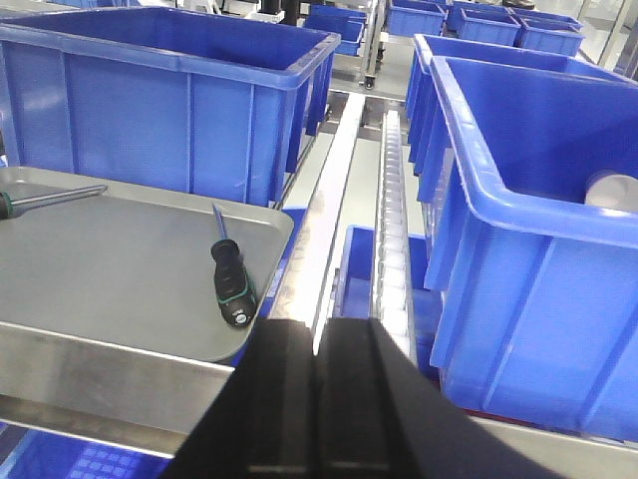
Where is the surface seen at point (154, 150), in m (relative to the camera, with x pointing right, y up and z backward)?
(-0.182, 0.081, -0.544)

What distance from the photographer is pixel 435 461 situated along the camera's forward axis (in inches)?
2.67

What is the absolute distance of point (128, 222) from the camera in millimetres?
505

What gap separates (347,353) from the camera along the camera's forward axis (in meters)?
0.097

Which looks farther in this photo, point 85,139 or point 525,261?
point 85,139

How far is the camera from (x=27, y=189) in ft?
1.782

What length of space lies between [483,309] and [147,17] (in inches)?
31.46

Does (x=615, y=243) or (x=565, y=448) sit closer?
(x=615, y=243)

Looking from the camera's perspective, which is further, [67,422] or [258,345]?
[67,422]

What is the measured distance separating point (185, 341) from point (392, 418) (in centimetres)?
31.2

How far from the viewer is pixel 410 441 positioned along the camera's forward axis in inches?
2.84

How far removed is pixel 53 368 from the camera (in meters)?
0.328

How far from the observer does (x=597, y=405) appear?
0.316 metres

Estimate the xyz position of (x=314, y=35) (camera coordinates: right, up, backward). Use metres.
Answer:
(-0.008, 0.338, -0.888)

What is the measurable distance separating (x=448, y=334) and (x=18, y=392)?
11.80 inches

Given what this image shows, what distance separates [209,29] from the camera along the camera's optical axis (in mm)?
916

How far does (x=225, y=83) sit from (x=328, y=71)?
406mm
